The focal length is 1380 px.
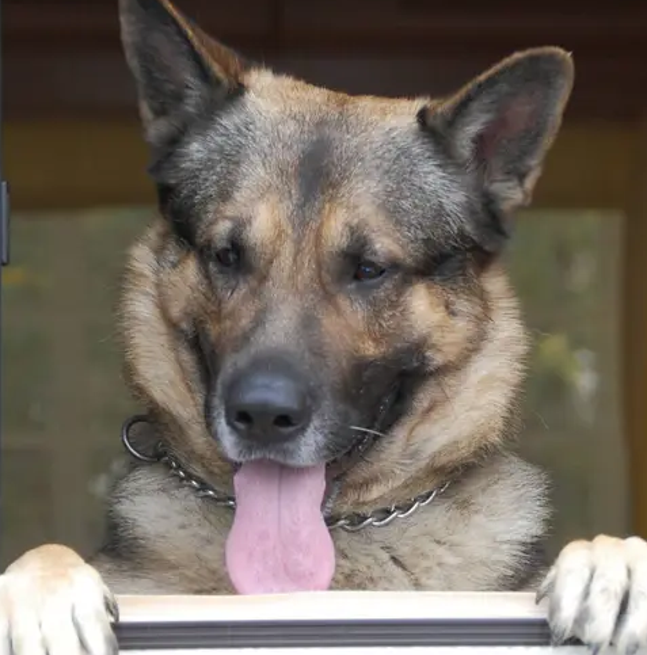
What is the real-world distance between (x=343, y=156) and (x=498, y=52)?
3028 millimetres

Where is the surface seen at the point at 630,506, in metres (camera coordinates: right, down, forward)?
(1.40, 0.82, 6.25)

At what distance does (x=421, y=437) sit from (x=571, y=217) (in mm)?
3727

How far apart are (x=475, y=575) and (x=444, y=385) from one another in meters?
0.38

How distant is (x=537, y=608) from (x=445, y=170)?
1130mm

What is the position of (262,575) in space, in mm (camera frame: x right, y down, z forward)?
(-104, 422, 2341)

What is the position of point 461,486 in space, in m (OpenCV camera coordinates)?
(0.28, 0.32, 2.79)

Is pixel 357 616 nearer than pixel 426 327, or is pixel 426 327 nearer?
pixel 357 616

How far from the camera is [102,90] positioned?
5.70m

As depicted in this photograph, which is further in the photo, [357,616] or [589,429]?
[589,429]

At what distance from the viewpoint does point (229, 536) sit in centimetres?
242

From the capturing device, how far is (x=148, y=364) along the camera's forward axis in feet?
9.27

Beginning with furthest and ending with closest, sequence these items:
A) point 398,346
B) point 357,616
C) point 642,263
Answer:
point 642,263 > point 398,346 > point 357,616

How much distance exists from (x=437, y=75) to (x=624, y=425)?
74.8 inches

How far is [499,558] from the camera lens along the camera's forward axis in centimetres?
267

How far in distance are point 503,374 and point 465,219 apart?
34cm

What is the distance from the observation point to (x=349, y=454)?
8.38ft

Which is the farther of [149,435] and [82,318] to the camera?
[82,318]

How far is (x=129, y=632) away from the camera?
5.89ft

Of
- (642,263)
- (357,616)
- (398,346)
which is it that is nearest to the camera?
(357,616)

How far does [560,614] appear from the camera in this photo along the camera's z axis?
6.05ft

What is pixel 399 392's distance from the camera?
267 centimetres

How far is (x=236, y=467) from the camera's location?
2566 millimetres
